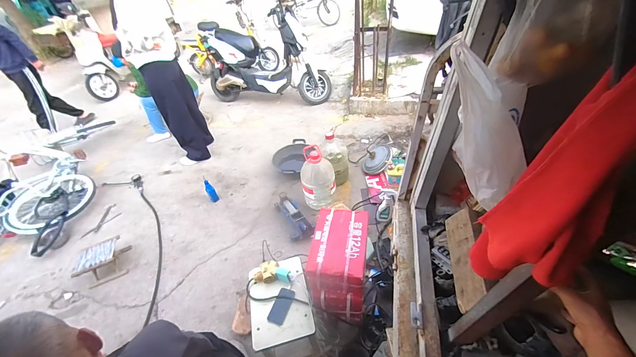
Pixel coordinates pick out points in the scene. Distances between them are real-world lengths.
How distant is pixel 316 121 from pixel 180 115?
1.16m

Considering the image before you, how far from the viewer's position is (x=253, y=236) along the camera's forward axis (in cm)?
176.8

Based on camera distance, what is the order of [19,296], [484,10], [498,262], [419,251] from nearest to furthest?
[498,262] < [484,10] < [419,251] < [19,296]

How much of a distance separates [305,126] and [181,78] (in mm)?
1072

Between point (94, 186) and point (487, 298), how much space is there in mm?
2643

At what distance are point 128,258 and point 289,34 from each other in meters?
2.16

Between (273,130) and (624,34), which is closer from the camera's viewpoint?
(624,34)

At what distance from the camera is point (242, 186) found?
2.09 m

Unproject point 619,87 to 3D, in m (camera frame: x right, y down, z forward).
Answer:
(0.260, -0.079, 0.234)

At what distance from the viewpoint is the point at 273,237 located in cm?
176.1

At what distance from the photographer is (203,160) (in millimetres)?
2340

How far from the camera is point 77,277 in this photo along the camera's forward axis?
157.8 cm

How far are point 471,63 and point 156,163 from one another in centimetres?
267.2

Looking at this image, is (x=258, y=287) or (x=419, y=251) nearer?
(x=419, y=251)

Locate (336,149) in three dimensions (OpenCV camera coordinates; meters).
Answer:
(0.120, -0.195, 1.799)

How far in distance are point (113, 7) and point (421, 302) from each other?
2.08 metres

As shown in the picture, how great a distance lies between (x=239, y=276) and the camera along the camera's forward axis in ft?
5.11

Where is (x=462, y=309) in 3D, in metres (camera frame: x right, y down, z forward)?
(0.338, 0.308, 0.635)

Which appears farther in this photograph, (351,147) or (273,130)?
(273,130)

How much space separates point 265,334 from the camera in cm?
99.1

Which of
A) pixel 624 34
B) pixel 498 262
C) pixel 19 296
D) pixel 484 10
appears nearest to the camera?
pixel 624 34

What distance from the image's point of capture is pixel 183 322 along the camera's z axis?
1370mm

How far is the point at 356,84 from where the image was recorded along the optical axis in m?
2.46
